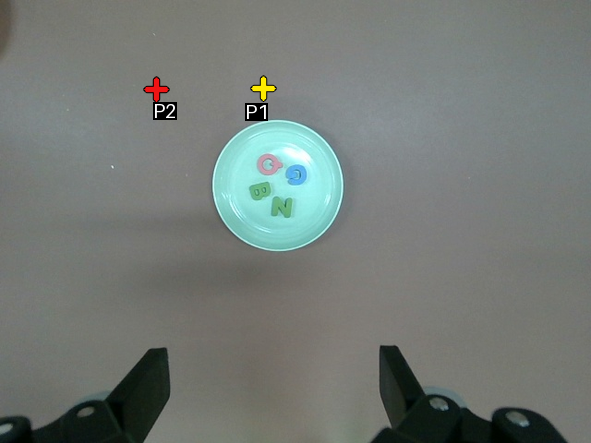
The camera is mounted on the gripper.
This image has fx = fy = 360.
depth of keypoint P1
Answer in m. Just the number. 0.542
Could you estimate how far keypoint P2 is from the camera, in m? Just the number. 0.546
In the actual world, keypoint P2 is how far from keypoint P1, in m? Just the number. 0.165
